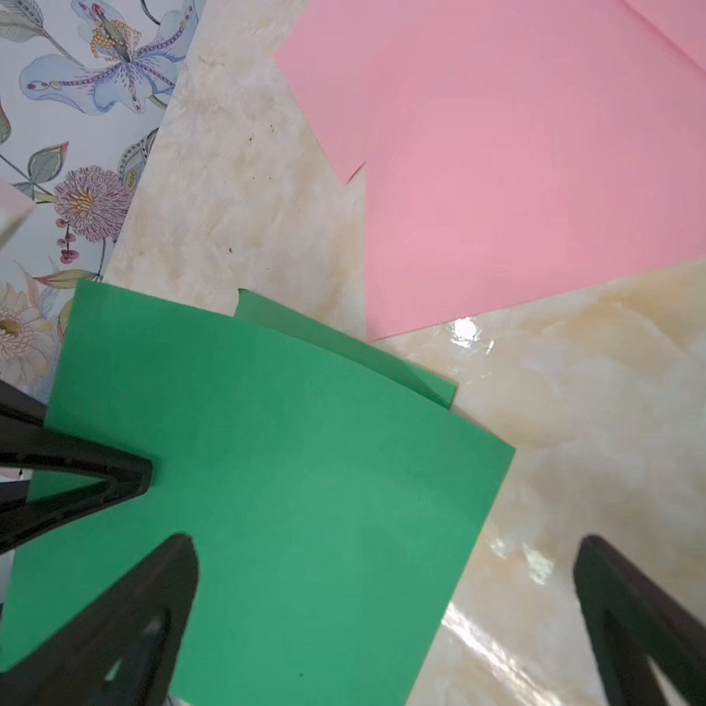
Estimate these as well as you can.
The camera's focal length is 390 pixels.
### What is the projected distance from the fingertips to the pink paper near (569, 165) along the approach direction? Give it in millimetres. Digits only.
114

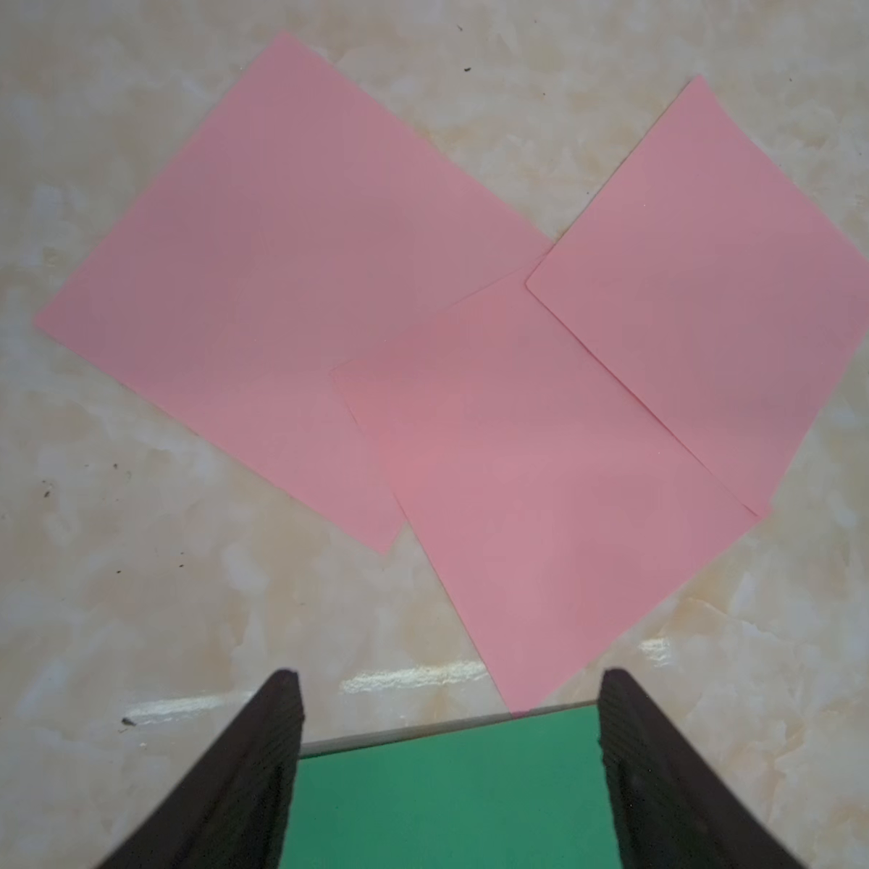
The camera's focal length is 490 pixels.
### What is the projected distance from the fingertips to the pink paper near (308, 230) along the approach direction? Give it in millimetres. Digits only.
204

